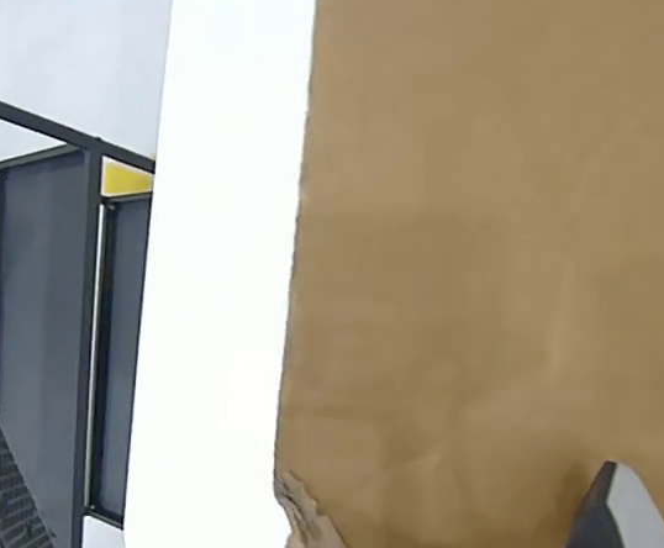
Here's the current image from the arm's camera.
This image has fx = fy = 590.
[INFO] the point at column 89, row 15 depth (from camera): 66 inches
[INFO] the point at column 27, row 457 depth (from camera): 42 inches
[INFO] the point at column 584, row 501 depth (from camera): 4 inches
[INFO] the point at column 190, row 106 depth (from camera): 19 inches
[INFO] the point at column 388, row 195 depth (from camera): 5 inches
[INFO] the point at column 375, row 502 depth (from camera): 5 inches
